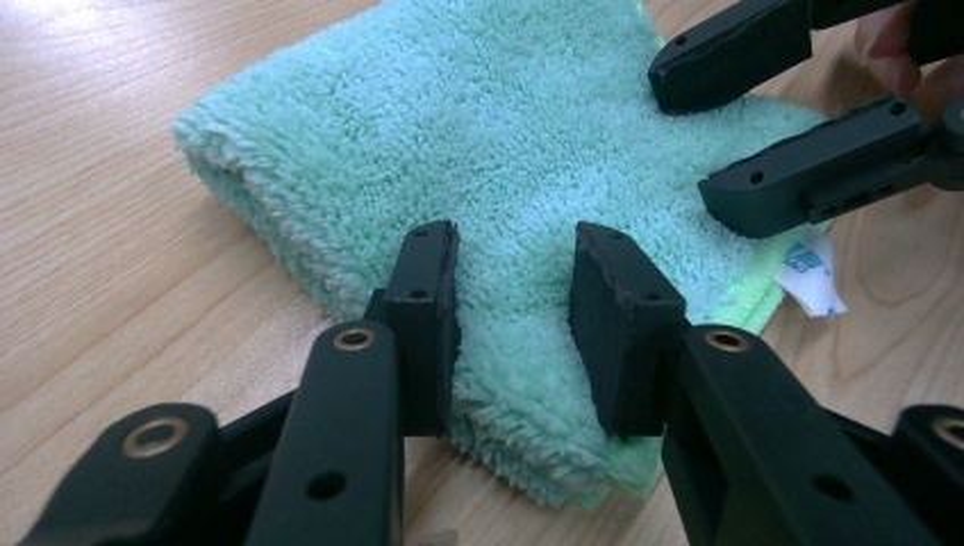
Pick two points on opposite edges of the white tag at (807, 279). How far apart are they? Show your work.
Physical span ~ 1.9 cm
Edges: (799, 241), (816, 314)
Span in the image = sqrt((816 - 799)**2 + (314 - 241)**2) = 75 px
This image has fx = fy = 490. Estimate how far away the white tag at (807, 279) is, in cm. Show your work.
Depth = focal length * physical span / span in the image = 490 * 1.9 / 75 = 12.4 cm
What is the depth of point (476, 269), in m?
0.097
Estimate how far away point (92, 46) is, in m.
0.146
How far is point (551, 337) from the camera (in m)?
0.095
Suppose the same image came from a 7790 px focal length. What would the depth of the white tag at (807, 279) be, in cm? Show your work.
Depth = focal length * physical span / span in the image = 7790 * 1.9 / 75 = 197.3 cm
